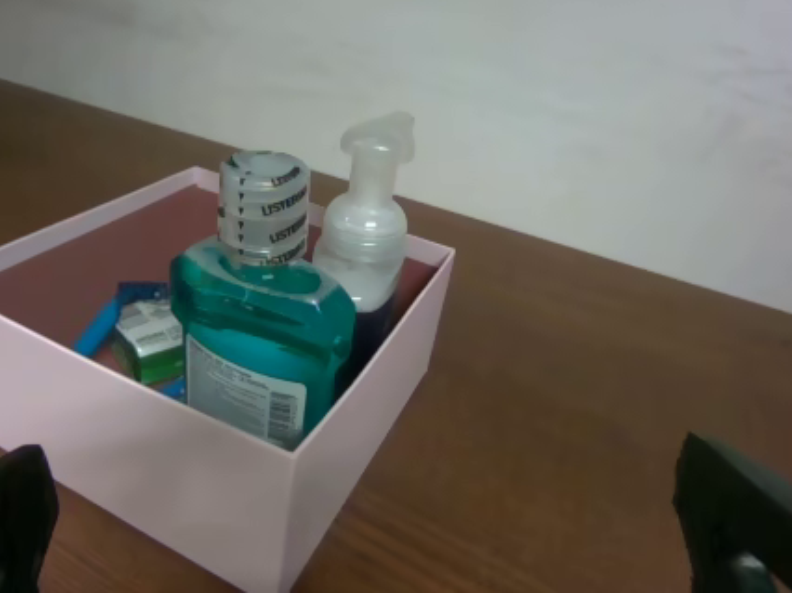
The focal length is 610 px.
I'm aiming for the teal mouthwash bottle at pixel 259,331: left or right from here?
left
Euclidean distance, fingertips → the white pump bottle at pixel 365,231? Roughly is fine.
20 cm
From the camera, how far is the teal mouthwash bottle at pixel 259,331? Roughly is fine.
22 cm
